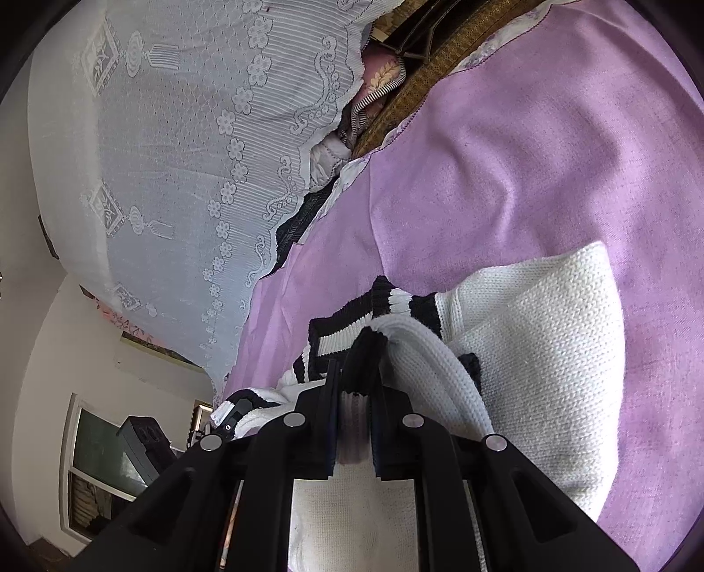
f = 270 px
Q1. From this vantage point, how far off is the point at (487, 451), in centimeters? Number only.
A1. 6.3

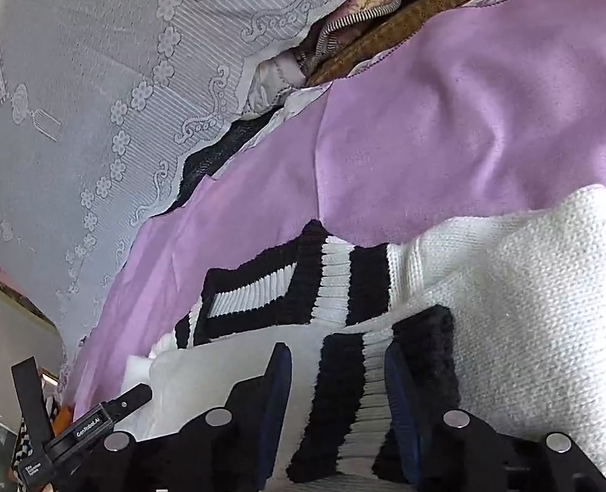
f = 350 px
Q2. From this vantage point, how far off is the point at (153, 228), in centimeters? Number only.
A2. 58.4

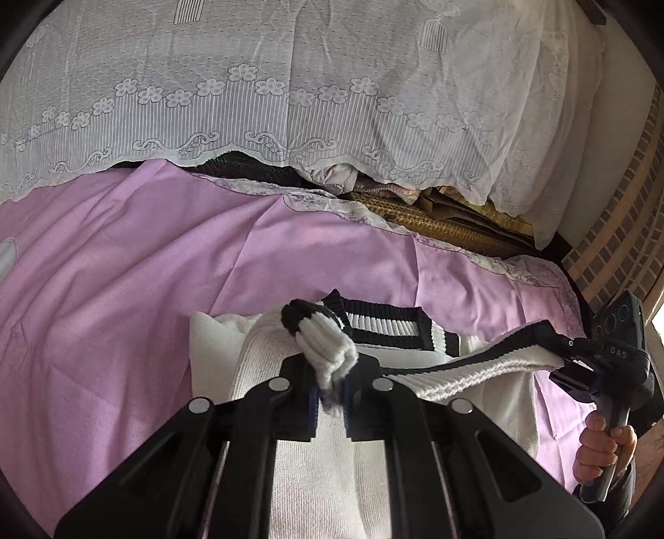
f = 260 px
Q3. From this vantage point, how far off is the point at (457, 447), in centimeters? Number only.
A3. 5.4

